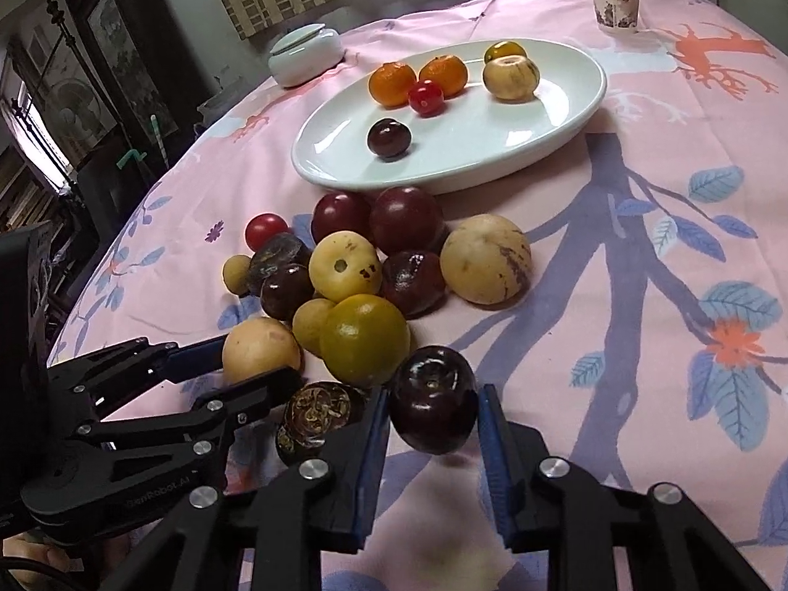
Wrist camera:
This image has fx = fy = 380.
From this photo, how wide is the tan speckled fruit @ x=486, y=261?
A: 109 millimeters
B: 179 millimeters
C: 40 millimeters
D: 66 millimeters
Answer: C
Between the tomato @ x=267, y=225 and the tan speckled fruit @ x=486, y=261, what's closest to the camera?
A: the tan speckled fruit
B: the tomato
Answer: A
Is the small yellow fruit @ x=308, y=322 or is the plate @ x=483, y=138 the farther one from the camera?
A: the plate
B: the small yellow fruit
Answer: A
